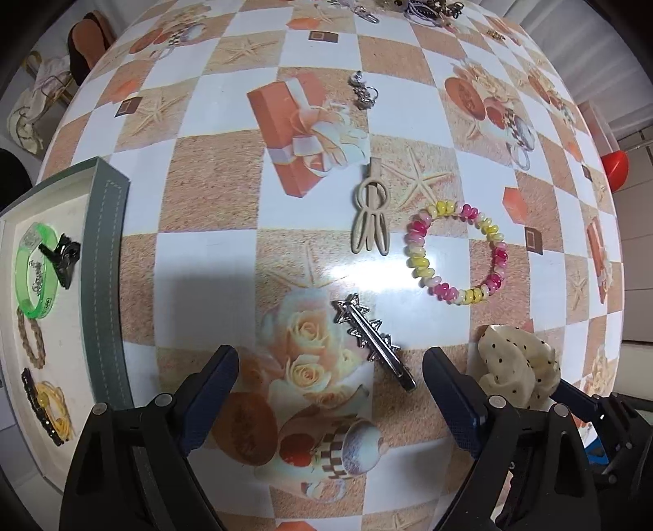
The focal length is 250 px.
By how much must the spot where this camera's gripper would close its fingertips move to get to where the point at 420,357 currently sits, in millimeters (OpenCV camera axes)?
(53, 10, 4)

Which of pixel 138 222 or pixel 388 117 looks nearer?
pixel 138 222

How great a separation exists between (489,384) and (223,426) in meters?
0.159

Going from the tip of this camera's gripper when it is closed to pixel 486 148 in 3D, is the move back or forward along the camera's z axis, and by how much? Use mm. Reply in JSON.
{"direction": "forward", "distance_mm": 19}

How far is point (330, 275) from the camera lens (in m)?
0.131

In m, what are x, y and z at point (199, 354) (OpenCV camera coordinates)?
(-0.072, 0.042, 0.121)

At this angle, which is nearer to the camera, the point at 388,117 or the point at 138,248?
the point at 138,248

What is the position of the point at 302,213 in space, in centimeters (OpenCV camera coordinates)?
(-1.4, -3.5, 13.2)

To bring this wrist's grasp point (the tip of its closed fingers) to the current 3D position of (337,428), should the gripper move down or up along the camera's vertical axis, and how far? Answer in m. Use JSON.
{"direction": "down", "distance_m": 0.051}

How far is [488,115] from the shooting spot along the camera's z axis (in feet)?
0.504

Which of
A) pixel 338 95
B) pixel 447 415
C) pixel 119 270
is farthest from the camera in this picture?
pixel 338 95

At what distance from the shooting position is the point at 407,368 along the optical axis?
13.2cm

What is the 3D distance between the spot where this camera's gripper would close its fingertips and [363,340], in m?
0.018

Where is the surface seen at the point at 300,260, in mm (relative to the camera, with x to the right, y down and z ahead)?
(-15, -10, 130)

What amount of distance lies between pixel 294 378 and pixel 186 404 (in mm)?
68

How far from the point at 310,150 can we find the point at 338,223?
4.8cm

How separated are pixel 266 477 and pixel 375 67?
0.303 m

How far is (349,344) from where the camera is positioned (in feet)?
0.428

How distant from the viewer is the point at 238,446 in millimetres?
120

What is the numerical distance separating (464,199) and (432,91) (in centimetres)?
9.8

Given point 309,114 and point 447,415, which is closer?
point 447,415

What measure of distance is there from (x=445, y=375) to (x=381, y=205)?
3.75 inches

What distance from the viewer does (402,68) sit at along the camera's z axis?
0.482ft

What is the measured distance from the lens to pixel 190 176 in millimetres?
126

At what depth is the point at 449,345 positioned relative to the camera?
0.447ft

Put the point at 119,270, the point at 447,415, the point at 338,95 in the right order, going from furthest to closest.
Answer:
1. the point at 338,95
2. the point at 119,270
3. the point at 447,415

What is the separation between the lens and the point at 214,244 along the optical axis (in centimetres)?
12.6
